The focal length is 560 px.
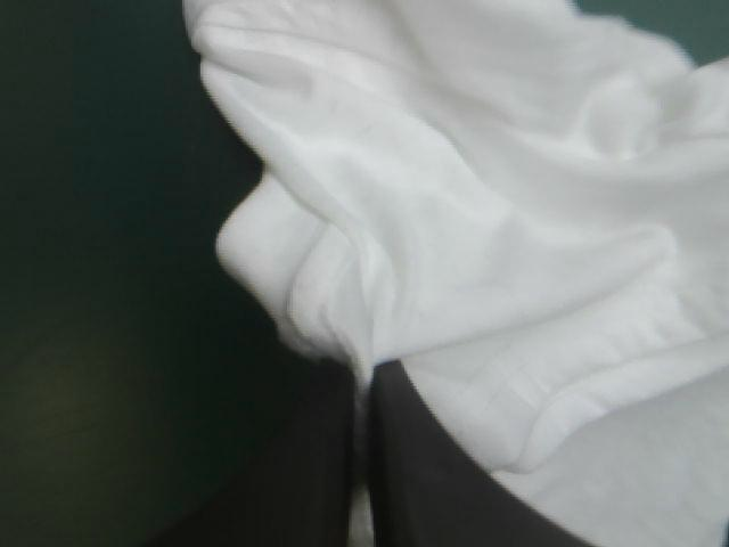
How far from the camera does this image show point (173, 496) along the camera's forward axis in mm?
203

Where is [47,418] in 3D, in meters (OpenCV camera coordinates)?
(-0.110, 0.061, 0.200)

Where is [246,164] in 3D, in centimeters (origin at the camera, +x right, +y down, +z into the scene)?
(-4.0, -2.8, 19.8)

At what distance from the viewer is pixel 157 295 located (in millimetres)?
199

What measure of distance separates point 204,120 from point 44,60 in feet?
0.179

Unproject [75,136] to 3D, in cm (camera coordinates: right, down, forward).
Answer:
(-9.6, -3.7, 19.3)

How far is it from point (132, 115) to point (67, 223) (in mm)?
43

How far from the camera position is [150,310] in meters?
0.200

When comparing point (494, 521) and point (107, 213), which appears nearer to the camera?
point (494, 521)

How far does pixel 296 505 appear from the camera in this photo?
0.066 metres

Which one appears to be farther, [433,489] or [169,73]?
[169,73]

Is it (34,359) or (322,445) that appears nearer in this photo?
(322,445)

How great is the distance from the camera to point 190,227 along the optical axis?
19.9cm

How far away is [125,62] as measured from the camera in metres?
0.193

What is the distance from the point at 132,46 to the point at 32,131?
1.74 inches

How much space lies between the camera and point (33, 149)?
0.629 ft

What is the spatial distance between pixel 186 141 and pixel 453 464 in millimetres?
156

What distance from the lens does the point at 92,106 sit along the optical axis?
19.3cm

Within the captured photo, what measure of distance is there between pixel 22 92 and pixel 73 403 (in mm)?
108

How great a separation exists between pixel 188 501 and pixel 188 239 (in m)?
0.094

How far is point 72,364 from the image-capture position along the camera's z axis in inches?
7.86
